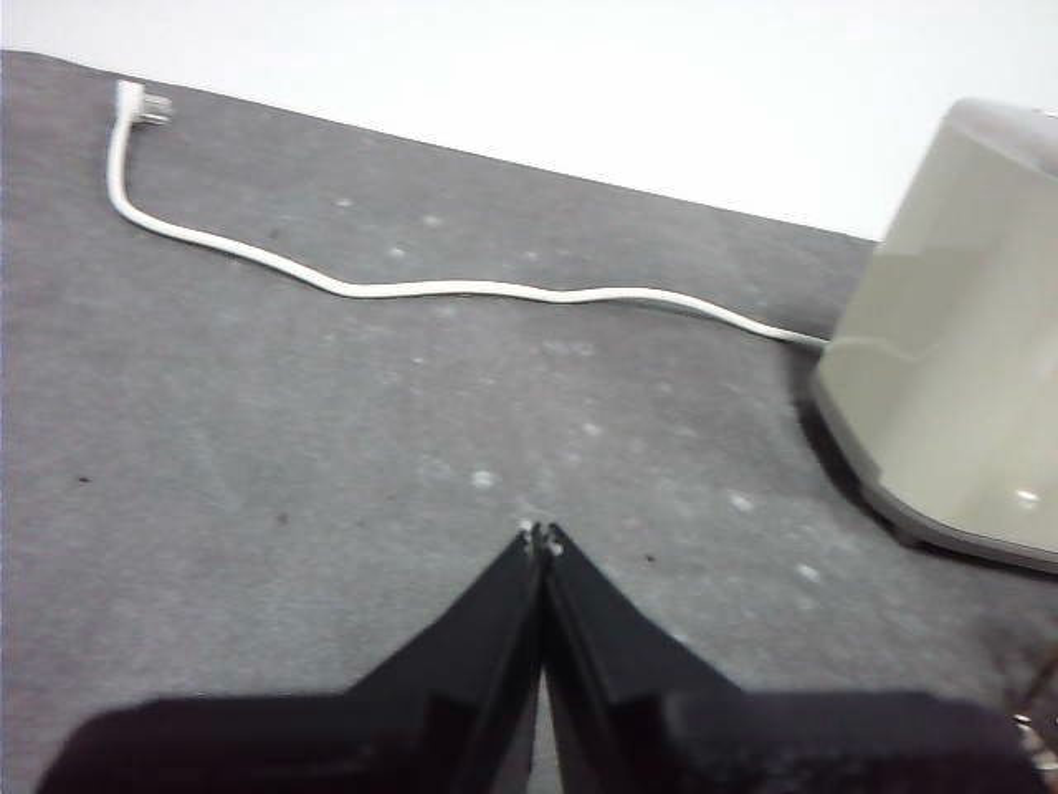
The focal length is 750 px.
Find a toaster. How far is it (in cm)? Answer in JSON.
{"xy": [967, 348], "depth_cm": 31.2}
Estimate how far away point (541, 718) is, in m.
0.23
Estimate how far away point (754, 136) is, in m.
0.75
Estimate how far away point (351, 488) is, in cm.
30.4
